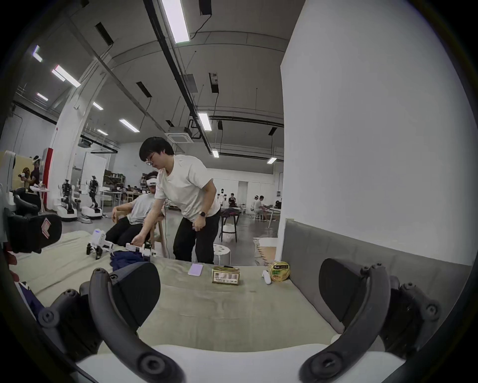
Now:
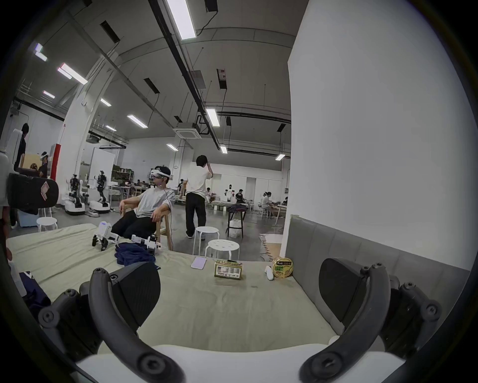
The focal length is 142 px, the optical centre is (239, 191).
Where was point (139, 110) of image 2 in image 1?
[131, 114]
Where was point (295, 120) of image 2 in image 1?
[287, 125]
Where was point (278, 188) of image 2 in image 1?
[270, 191]
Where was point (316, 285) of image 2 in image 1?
[314, 287]
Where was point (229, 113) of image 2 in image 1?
[221, 117]
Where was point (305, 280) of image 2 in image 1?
[303, 283]
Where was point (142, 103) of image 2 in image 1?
[134, 106]
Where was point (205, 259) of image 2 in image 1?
[201, 266]
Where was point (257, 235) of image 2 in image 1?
[250, 239]
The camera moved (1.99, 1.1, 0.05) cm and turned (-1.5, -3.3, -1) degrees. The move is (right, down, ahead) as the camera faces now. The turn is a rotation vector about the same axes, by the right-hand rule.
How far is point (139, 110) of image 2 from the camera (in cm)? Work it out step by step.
Match in image 1: (131, 114)
Lens distortion: too large to triangulate
Depth: about 580.9 cm
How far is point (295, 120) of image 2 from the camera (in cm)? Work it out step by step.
Match in image 1: (287, 125)
Lens distortion: too large to triangulate
Depth: about 135.0 cm
